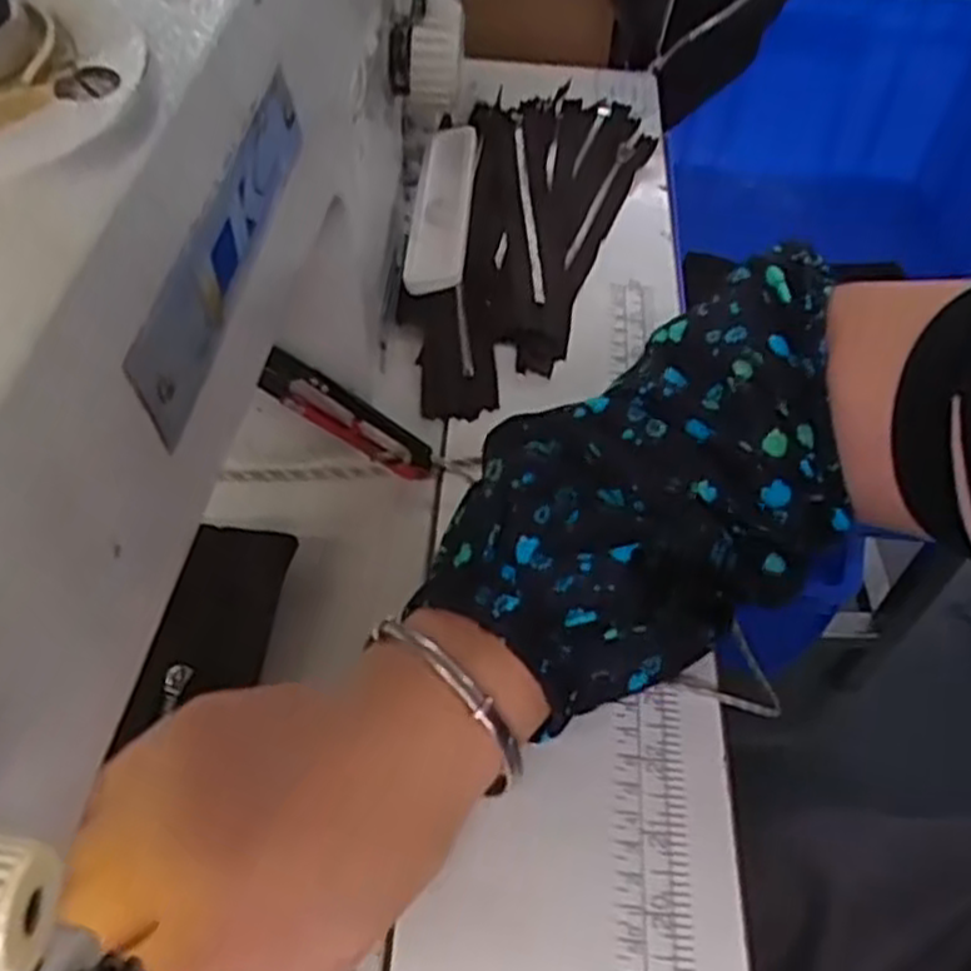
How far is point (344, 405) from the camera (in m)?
0.369
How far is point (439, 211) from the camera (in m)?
0.404
